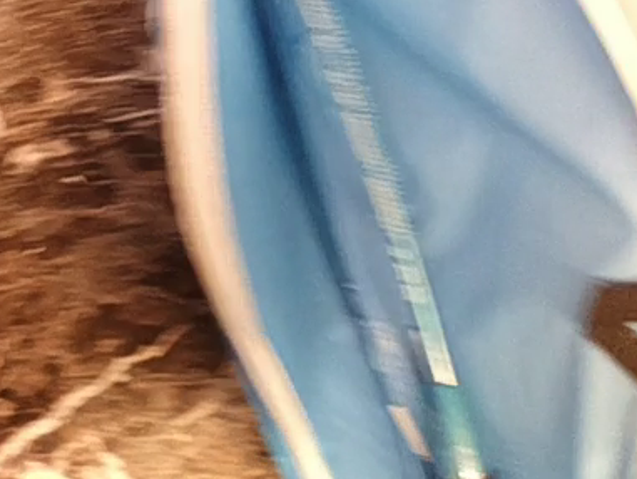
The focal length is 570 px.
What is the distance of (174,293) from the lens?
9.32 inches

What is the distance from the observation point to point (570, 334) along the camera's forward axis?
7.18 inches

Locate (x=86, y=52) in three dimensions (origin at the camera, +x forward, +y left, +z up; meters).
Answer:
(0.245, 0.108, 0.088)

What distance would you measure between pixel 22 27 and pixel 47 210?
9.3 cm

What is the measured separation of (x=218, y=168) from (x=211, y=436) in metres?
0.123

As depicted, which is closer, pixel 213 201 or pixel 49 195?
pixel 213 201

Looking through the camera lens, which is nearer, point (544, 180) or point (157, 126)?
point (544, 180)

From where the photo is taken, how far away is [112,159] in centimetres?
23.8

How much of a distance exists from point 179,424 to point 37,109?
0.489 feet

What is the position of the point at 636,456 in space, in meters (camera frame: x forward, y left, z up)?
(0.164, -0.108, -0.072)

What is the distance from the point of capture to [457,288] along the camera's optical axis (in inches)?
8.34

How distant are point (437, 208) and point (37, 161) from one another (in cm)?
16.4

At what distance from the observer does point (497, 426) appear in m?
0.208

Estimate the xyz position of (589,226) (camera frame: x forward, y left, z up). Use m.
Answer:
(0.169, -0.086, 0.004)

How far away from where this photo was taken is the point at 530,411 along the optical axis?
0.197 m

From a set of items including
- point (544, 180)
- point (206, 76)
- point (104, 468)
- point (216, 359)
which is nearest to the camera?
point (206, 76)

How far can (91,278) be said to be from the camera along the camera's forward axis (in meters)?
0.220

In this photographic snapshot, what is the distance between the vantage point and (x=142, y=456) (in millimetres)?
211

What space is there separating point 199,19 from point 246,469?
0.587ft

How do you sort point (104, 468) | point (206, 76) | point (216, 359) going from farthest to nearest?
point (216, 359)
point (104, 468)
point (206, 76)

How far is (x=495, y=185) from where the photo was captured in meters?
0.194

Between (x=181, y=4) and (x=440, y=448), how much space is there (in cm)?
18.9

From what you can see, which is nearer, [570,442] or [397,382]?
[570,442]
